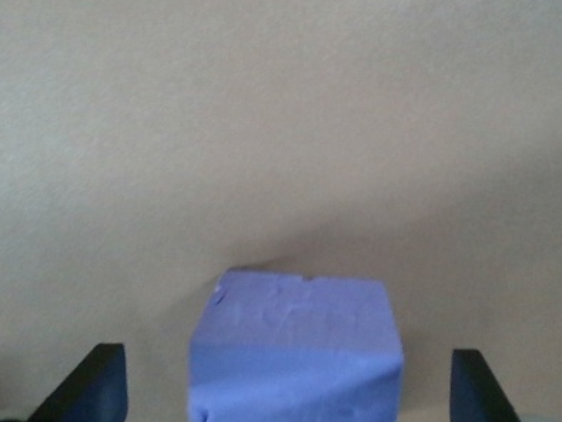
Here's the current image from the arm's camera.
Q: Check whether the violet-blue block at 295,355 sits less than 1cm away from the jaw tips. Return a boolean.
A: false
